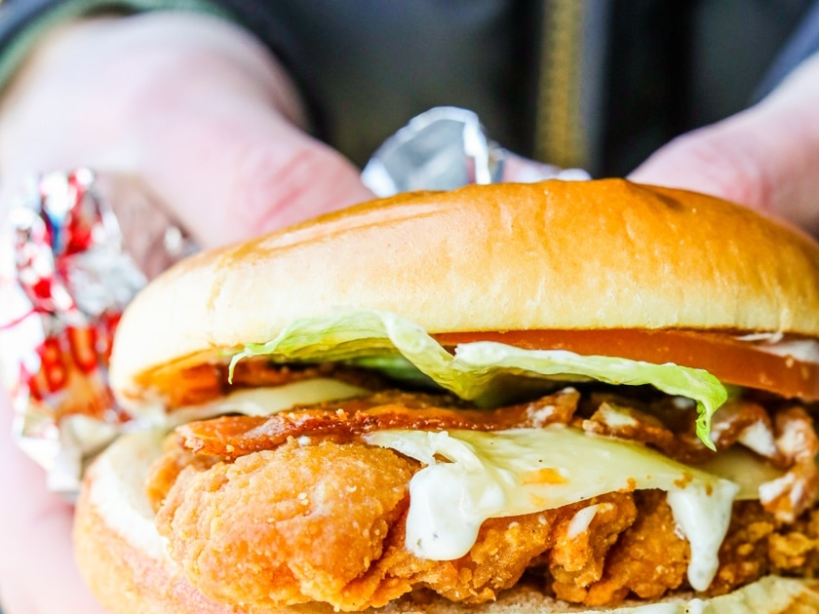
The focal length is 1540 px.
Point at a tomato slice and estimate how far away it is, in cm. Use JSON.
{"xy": [682, 352], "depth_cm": 22.4}
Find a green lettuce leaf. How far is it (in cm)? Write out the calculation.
Pixel: (473, 363)
Opposite edges: (249, 345), (726, 393)
Apparent size = √((726 − 249)² + (393 − 345)²) = 479 px
True size ≈ 6.7 cm
Distance from the camera = focal length × true size ÷ apparent size = 1540 × 6.7 ÷ 479 = 21.5 cm
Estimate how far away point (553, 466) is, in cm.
22.1
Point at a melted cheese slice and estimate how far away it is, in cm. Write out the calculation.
Pixel: (547, 485)
Opposite edges: (366, 441), (734, 497)
Apparent size = √((734 − 366)² + (497 − 441)²) = 372 px
True size ≈ 5.3 cm
Distance from the camera = focal length × true size ÷ apparent size = 1540 × 5.3 ÷ 372 = 21.9 cm
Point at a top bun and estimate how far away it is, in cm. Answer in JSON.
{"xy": [498, 275], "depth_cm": 21.3}
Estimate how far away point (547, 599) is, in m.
0.226
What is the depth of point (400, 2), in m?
0.349
